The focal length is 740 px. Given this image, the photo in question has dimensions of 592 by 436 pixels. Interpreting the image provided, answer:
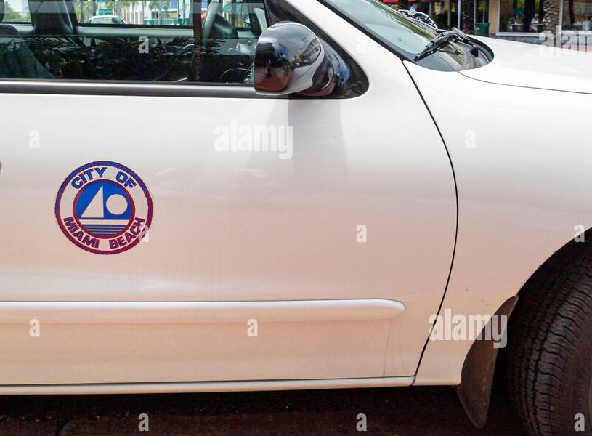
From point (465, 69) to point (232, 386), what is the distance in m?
1.09

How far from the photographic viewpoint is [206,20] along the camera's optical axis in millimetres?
2057

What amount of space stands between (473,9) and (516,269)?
110 ft

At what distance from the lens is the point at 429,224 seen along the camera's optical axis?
189cm

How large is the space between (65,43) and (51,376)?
0.93 m

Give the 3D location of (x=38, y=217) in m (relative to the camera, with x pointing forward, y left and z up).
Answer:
(1.79, 0.64, 0.00)

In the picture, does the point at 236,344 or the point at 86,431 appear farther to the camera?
the point at 86,431

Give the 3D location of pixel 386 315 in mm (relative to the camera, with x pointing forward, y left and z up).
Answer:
(1960, -235, -251)

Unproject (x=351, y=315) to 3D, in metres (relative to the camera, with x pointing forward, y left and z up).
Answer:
(1.95, -0.14, -0.25)

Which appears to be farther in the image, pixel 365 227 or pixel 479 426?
pixel 479 426

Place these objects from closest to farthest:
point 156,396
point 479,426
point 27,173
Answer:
1. point 27,173
2. point 479,426
3. point 156,396

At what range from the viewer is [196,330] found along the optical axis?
193 centimetres

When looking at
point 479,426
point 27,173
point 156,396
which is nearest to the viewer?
point 27,173

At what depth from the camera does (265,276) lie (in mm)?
1896

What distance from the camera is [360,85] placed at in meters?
1.90

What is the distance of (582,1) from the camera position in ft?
107

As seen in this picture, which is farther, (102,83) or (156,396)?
(156,396)

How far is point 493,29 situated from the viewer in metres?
37.7

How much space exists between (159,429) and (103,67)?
48.9 inches

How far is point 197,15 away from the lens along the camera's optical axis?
2060mm

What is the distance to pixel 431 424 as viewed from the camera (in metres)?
2.63

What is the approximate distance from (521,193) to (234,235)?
0.73 m

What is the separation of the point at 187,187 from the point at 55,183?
0.32 meters
